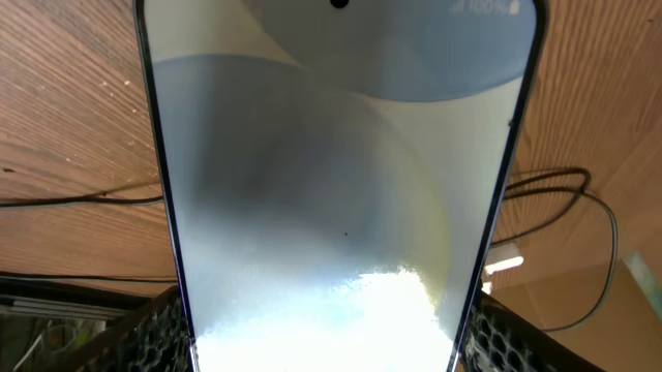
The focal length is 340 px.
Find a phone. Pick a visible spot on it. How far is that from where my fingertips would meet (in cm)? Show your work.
Where the fingertips would meet: at (328, 305), depth ≈ 9.5 cm
Phone: at (338, 104), depth ≈ 6.3 cm
Forward = object depth − fingertip depth = 6.3 − 9.5 = -3.2 cm
Right of the fingertips ≈ 0.2 cm
Down from the fingertips ≈ -4.9 cm
Distance = √(forward² + right² + down²) = √((-3.2)² + 0.2² + (-4.9)²) = 5.9 cm
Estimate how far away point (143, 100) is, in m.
0.17
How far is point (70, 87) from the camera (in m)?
0.16
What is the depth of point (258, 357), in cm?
8.9
